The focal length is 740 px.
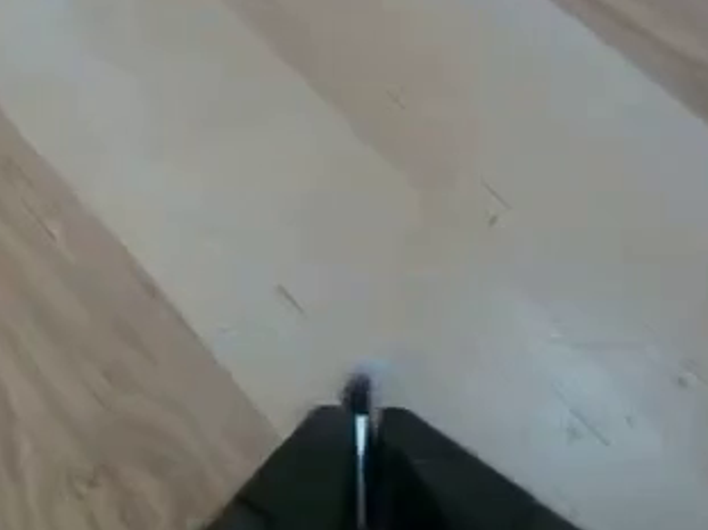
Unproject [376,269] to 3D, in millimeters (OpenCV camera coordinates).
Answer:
(3, 1, 96)

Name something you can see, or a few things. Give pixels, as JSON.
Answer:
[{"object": "thin dark brush", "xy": [356, 392]}]

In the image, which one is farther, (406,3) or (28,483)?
(406,3)

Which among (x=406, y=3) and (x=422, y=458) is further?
(x=406, y=3)

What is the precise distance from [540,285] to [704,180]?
0.03 metres

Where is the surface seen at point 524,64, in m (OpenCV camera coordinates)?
(0.023, -0.027, 0.105)

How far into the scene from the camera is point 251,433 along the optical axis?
0.294ft

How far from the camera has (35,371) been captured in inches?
3.65

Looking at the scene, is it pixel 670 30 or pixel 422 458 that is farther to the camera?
pixel 670 30

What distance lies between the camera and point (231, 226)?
9.8cm

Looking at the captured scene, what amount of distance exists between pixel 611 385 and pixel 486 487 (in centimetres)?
2.3

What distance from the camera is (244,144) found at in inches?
4.03

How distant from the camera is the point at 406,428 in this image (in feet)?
0.30

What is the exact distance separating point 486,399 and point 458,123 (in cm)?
3.7

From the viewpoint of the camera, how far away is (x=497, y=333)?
0.09 meters

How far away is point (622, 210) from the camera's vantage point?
0.321ft

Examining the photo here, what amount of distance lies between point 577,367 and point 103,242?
0.06 meters

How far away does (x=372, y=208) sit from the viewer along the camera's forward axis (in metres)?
0.10
